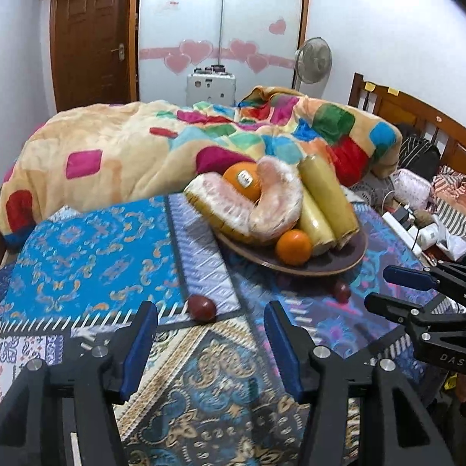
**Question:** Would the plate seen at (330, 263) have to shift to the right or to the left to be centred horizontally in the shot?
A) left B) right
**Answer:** A) left

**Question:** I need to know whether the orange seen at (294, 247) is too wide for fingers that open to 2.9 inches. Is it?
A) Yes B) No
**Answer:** B) No

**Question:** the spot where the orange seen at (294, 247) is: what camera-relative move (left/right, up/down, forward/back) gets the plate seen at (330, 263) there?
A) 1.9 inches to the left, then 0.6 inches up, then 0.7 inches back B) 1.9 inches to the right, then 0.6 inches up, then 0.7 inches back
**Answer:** A) 1.9 inches to the left, then 0.6 inches up, then 0.7 inches back

